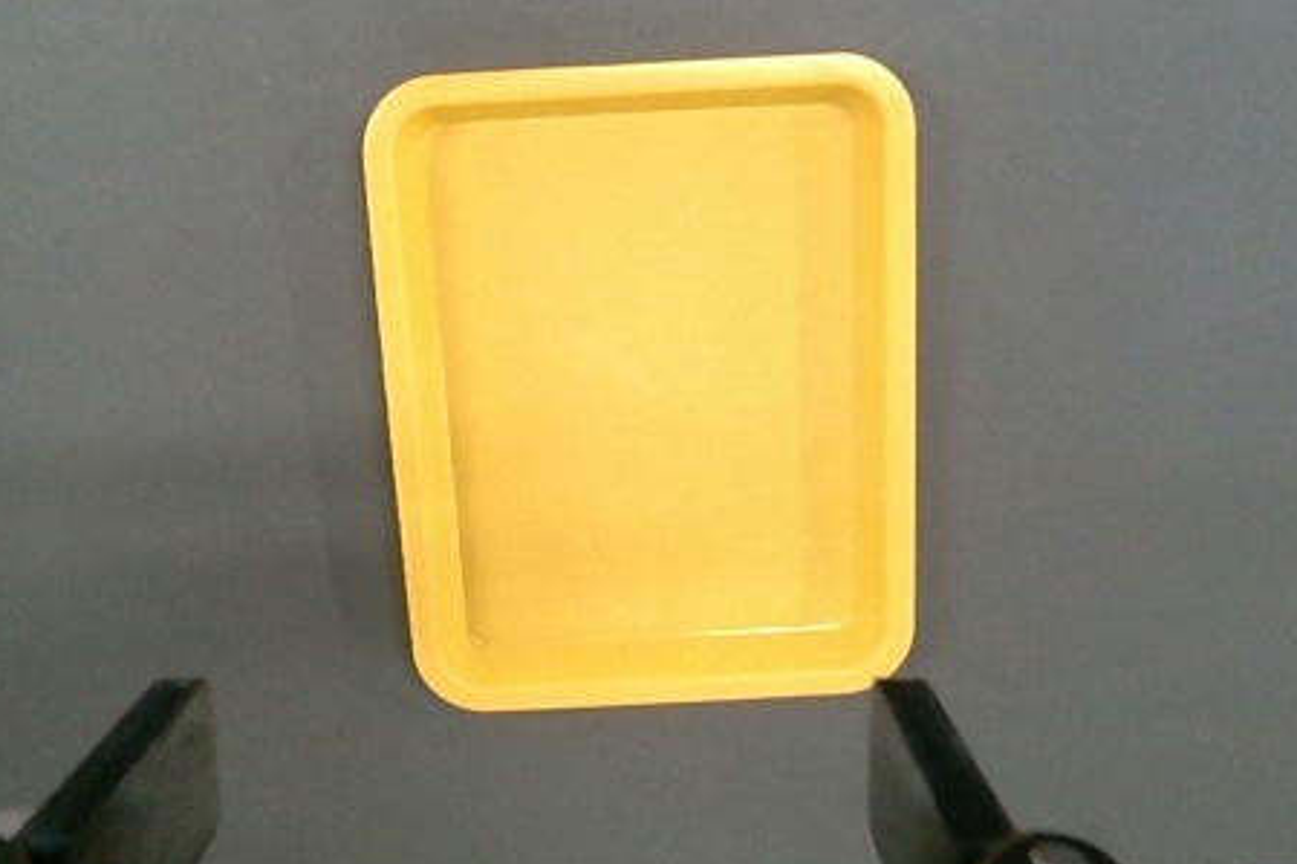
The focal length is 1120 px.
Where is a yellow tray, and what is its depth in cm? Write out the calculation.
Pixel: (648, 264)
Opposite edges: (635, 64), (669, 699)
Span in pixels = √((669 − 635)² + (699 − 64)²) = 636 px
Physical span ≈ 33.3 cm
Depth = focal length × physical span / span in pixels = 1120 × 33.3 / 636 = 58.6 cm
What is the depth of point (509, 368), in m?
0.587
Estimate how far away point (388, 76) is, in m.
0.560
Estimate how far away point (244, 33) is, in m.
0.557
